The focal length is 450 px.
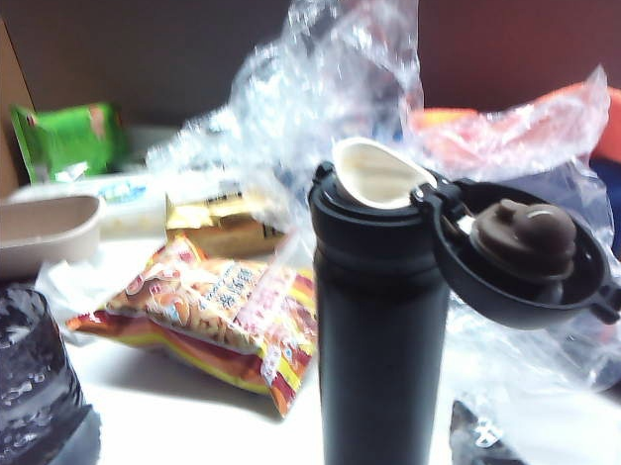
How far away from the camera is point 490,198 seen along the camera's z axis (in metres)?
0.17

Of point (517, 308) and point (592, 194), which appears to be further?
point (592, 194)

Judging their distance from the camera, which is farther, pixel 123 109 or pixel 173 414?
pixel 123 109

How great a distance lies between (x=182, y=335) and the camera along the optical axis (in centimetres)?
34.7

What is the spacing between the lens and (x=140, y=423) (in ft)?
1.08

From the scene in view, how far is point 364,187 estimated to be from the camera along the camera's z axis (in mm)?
192

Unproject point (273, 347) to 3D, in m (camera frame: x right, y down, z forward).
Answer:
(-0.027, 0.086, 0.336)

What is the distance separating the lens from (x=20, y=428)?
291 millimetres

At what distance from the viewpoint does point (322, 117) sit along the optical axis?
0.42m

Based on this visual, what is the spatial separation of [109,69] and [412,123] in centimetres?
54.6

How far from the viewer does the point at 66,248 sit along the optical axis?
0.47 m

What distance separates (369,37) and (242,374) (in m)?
0.33

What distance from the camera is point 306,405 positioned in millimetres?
337

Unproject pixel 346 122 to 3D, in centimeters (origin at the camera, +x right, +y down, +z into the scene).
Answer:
(3.4, -10.5, 42.7)

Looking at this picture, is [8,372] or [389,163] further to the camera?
[8,372]

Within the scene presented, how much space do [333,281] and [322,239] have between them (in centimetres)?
1.9

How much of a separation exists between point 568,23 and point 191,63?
51.9 centimetres

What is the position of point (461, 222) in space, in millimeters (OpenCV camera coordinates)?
(54, -4, 160)

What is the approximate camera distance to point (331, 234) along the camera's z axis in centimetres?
17.9

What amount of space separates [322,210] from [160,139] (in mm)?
663

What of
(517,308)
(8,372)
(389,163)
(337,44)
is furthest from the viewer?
(337,44)

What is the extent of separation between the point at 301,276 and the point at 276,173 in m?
0.12

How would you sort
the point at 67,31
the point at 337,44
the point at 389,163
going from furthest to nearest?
1. the point at 67,31
2. the point at 337,44
3. the point at 389,163
